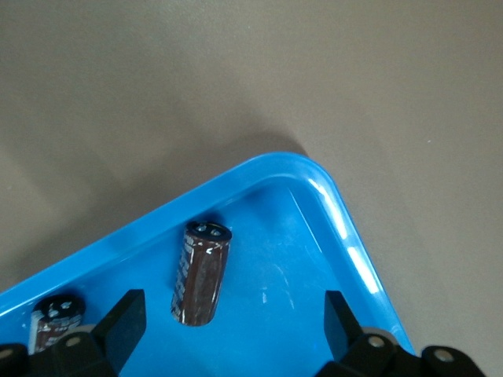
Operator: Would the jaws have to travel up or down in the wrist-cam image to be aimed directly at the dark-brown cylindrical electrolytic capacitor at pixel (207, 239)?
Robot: Up
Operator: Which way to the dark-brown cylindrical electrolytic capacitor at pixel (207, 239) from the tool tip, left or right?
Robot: Left
